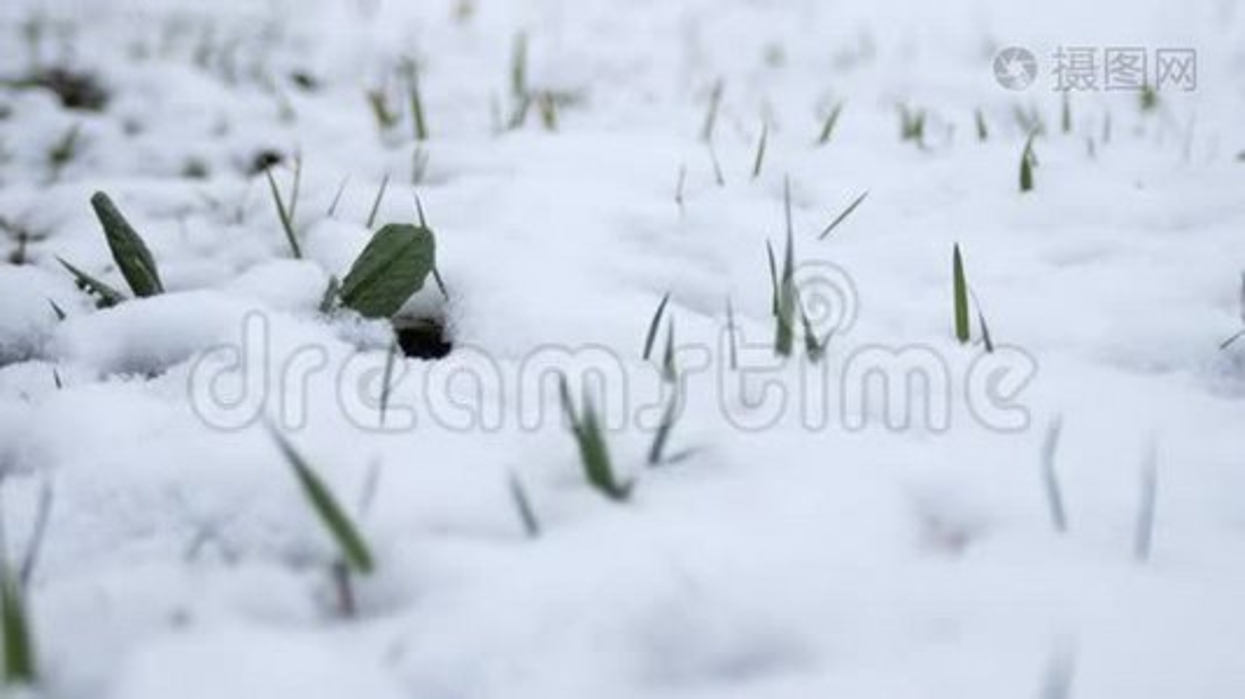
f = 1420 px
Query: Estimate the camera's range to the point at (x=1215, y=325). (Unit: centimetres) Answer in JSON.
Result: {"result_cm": 43.6}
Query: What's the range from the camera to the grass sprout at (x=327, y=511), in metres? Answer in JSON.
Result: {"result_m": 0.325}
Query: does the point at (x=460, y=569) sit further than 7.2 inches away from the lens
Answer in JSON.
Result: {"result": true}
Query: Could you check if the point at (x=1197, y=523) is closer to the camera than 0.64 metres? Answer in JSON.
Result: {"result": true}
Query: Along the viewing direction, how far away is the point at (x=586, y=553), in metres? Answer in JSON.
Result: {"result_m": 0.336}
